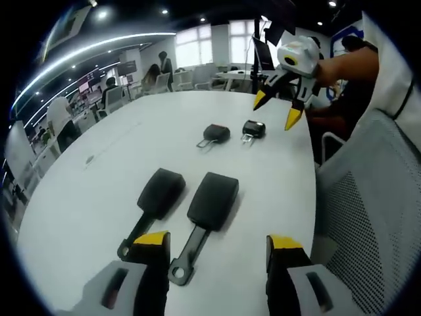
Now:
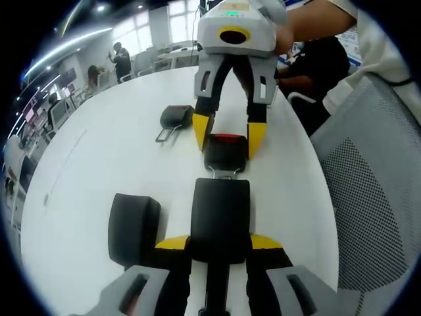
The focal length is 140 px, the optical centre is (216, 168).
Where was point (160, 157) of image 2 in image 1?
[196, 157]
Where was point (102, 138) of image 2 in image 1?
[155, 132]
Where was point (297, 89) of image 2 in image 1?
[331, 129]
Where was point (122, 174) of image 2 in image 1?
[166, 161]
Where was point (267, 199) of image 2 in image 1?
[258, 203]
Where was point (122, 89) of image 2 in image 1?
[176, 97]
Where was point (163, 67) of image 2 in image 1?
[219, 85]
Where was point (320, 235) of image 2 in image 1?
hidden
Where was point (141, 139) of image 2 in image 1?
[186, 142]
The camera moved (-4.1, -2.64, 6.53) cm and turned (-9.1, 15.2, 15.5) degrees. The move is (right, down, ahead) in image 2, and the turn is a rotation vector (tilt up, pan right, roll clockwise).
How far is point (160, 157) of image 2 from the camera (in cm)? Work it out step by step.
Match in image 1: (196, 157)
Lens distortion: too large to triangulate
Depth ≈ 18.8 cm
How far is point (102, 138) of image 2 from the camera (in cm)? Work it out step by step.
Match in image 1: (155, 132)
Lens distortion: too large to triangulate
Depth ≈ 23.2 cm
